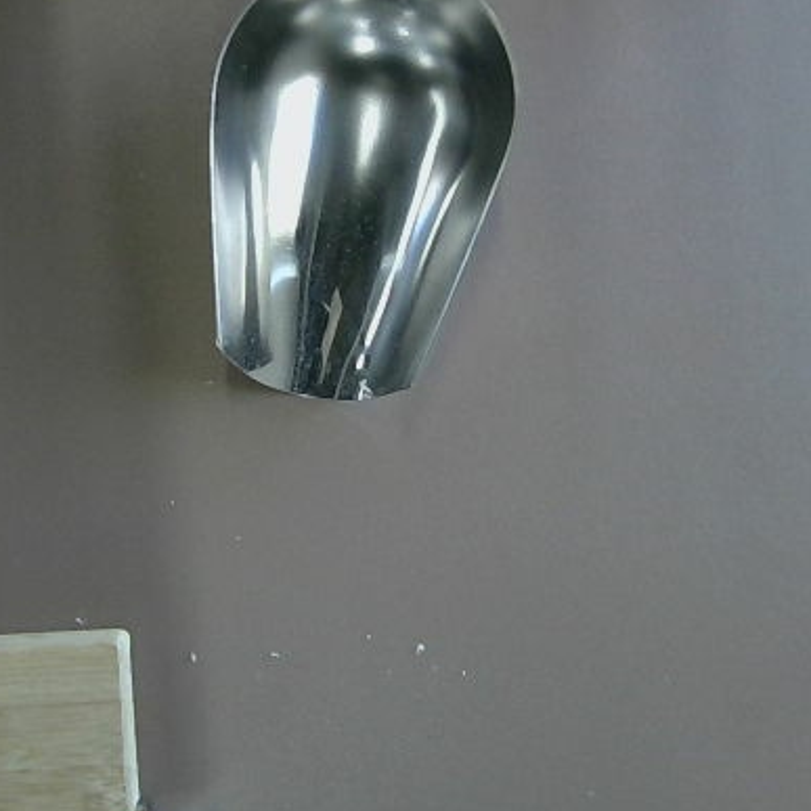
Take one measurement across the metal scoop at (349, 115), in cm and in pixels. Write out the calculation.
Actual size ≈ 9.5 cm
Edge pixels: (212, 115), (512, 115)
Apparent size = 512 − 212 = 300 px
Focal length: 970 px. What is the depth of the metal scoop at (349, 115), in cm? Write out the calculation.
Depth = focal length × actual size ÷ apparent size = 970 × 9.5 ÷ 300 = 30.7 cm
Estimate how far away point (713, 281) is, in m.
0.345
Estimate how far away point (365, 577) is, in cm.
34.4
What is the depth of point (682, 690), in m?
0.344
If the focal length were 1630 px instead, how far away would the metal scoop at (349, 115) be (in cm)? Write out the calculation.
Depth = focal length × actual size ÷ apparent size = 1630 × 9.5 ÷ 300 = 51.6 cm
